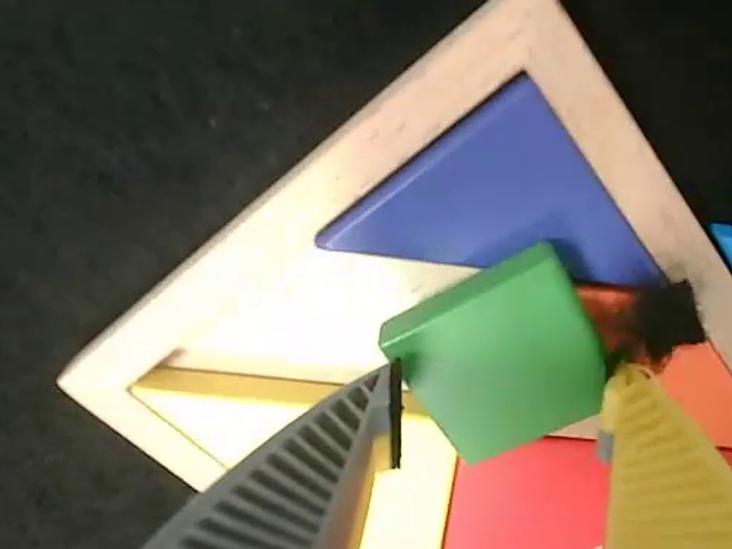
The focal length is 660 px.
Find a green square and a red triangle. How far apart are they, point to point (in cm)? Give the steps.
Green square: pixel (495, 349), depth ≈ 11.9 cm
Red triangle: pixel (514, 533), depth ≈ 15.4 cm
Offset across the image ≈ 4.7 cm
Depth offset = 15.4 - 11.9 = 3.5 cm
Distance = √(offset across the image² + depth offset²) = √(4.7² + 3.5²) = 5.9 cm
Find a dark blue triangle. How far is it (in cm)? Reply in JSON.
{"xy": [495, 191], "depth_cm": 11.4}
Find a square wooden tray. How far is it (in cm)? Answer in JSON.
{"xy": [261, 265], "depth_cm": 12.1}
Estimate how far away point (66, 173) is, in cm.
12.2
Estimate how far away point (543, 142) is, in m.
0.110
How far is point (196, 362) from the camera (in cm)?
13.4
